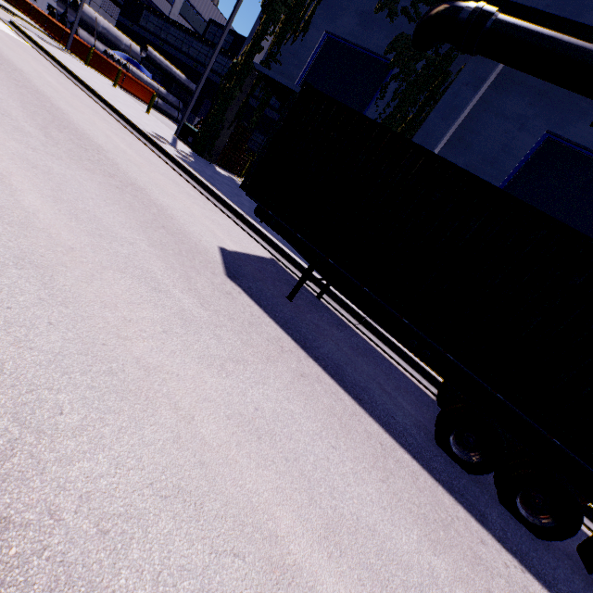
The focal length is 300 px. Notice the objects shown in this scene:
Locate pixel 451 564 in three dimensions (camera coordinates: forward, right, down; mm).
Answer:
(2775, 1453, 2511)

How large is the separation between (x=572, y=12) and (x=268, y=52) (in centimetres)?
1152

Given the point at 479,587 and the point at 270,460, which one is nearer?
the point at 270,460

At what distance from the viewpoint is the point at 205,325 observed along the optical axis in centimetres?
360

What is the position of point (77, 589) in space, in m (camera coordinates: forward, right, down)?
(1.32, -0.97, 1.30)

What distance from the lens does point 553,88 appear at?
9.73 m

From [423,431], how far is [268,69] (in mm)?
16792

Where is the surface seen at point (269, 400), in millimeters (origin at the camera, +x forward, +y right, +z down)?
(3158, -291, 1110)

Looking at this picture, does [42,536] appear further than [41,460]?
No

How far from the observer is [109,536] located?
1528 mm

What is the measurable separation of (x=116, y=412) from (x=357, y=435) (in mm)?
2655

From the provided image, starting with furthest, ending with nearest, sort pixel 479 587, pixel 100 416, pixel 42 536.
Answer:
pixel 479 587, pixel 100 416, pixel 42 536

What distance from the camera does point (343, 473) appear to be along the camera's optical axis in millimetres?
2914

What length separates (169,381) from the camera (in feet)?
8.46

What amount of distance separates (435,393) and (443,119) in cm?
974

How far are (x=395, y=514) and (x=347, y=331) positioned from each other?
165 inches

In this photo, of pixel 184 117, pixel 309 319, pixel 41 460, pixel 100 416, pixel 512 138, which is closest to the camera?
pixel 41 460

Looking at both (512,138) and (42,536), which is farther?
(512,138)

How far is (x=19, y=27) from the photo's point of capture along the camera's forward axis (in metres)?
15.5

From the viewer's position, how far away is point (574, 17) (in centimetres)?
862

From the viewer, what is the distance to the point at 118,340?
2615 millimetres

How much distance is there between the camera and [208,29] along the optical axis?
31.7 meters

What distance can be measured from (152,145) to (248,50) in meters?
7.50
